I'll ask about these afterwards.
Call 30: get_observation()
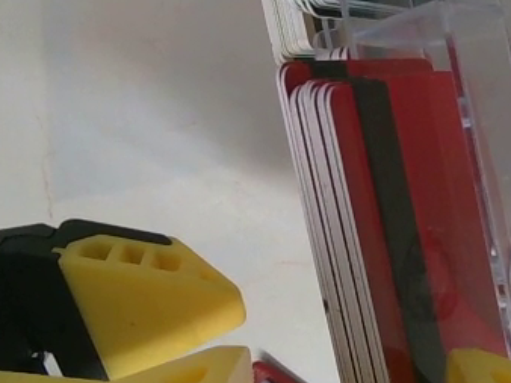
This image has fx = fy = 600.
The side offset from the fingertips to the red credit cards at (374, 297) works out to 0.4 centimeters to the right.
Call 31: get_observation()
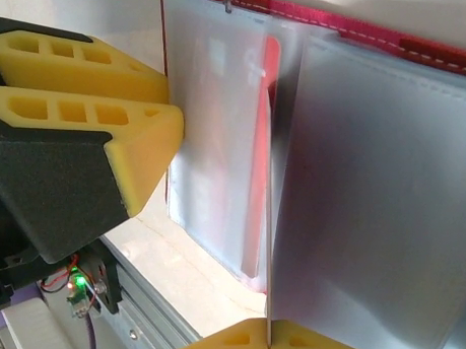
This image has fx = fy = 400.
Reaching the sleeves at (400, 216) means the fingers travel 3.2 centimeters to the right, 2.3 centimeters up and 1.8 centimeters forward.
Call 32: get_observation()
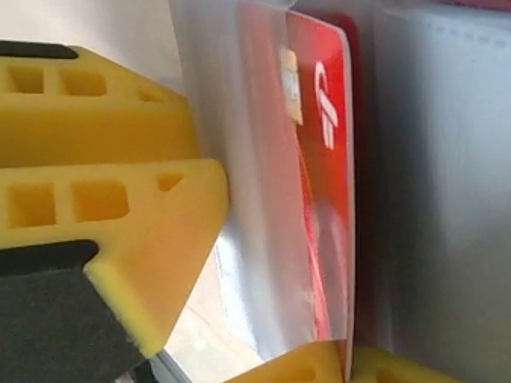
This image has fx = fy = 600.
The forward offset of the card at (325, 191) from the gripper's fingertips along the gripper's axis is 0.7 centimeters.
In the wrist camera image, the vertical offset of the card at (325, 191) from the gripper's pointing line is 2.9 centimeters up.
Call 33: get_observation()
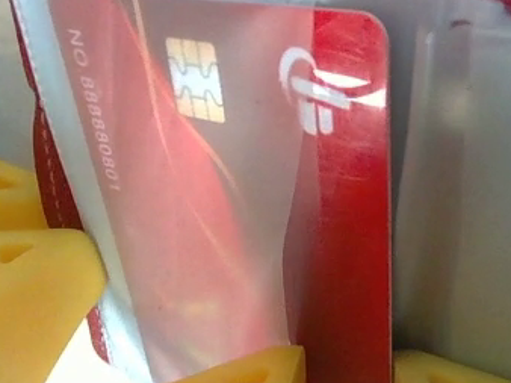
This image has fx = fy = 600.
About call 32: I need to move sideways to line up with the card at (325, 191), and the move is 0.4 centimeters to the left.
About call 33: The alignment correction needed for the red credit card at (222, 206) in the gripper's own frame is 1.8 centimeters to the left and 2.8 centimeters up.
